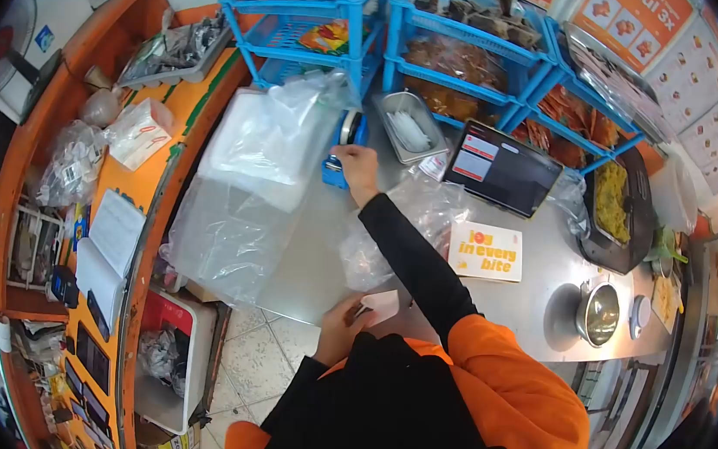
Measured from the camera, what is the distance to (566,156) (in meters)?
0.554

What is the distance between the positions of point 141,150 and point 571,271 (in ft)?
3.980

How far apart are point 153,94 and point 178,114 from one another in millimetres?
244

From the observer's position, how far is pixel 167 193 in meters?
0.602

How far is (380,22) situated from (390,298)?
586 millimetres

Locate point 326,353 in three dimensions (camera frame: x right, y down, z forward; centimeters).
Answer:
(-5.6, 22.2, 41.9)

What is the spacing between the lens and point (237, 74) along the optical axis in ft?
2.336

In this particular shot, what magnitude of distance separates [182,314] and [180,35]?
1.225 meters

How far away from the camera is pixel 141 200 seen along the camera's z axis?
57.0 centimetres

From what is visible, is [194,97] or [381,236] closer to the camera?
[381,236]

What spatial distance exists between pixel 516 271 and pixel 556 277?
7.54 inches

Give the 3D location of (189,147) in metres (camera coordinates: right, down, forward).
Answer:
(-0.482, -0.218, 0.625)

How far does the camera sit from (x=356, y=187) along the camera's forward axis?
0.432m

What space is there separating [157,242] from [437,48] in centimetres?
88.3

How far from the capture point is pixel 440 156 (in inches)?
21.78

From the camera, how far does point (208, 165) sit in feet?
1.891

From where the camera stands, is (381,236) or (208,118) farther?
(208,118)

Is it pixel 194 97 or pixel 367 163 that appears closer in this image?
pixel 367 163

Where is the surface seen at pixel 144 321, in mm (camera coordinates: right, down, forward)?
(-1108, 507, 978)

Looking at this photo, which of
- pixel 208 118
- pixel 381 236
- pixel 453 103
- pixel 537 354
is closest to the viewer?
pixel 381 236

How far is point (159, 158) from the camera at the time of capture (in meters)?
0.609

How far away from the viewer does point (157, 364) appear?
3.068ft

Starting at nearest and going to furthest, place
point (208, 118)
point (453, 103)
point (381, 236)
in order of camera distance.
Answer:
point (381, 236)
point (453, 103)
point (208, 118)
